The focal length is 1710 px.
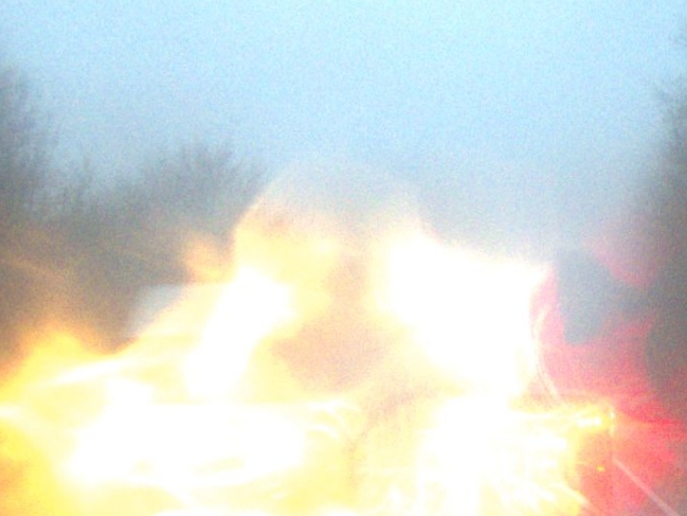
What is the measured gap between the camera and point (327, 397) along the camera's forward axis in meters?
17.7

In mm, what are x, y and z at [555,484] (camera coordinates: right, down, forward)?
(2609, 2675, 20982)

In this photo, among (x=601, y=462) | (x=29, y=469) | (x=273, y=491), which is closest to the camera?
(x=273, y=491)

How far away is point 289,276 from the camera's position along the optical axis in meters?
19.0

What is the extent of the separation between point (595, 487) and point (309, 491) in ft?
16.7

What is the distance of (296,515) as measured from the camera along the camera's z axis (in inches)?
671

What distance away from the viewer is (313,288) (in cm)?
1894

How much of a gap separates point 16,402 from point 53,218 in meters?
4.47

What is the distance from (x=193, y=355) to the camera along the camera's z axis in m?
18.8

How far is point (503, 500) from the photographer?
21.0m

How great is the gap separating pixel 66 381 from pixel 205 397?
19172 mm

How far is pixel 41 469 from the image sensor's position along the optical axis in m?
33.1

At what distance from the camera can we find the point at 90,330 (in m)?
36.4

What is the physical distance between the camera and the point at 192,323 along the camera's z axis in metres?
18.8

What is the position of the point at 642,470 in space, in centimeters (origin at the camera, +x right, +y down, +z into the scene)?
(369, 252, 2093)

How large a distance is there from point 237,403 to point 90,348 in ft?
63.5

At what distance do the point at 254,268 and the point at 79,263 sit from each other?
19.3 m

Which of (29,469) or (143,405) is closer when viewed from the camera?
(143,405)

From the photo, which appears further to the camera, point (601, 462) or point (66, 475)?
point (66, 475)

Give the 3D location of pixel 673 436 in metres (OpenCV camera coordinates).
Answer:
(4.07, 2.08, 20.78)

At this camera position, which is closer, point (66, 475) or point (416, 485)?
point (416, 485)

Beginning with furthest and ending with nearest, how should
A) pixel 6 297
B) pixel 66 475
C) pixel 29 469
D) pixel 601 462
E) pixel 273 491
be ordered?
pixel 6 297 > pixel 66 475 > pixel 29 469 > pixel 601 462 > pixel 273 491

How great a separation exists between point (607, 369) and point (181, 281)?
545 centimetres
